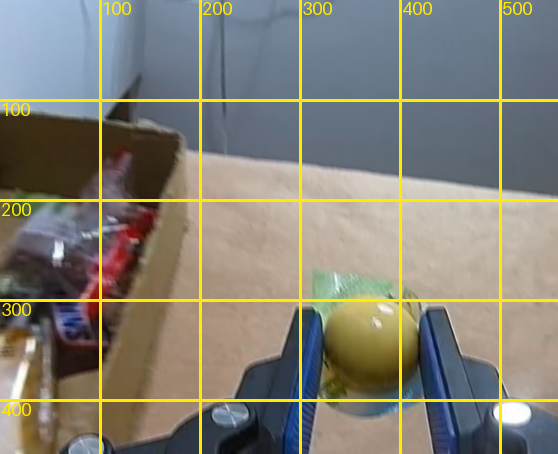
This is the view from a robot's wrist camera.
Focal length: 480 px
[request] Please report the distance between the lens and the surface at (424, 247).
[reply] 31.5 cm
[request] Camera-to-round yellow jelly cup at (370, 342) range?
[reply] 11.1 cm
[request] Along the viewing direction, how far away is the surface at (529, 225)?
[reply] 34.0 cm
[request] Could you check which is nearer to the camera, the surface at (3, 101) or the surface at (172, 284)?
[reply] The surface at (172, 284)
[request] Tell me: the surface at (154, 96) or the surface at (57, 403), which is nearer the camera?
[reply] The surface at (57, 403)
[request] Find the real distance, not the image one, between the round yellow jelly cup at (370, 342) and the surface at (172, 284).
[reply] 18.5 cm
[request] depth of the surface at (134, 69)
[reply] 72.0 cm
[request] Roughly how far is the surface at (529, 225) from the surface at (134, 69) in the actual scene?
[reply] 62.7 cm
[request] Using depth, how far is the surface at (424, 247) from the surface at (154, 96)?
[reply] 60.8 cm
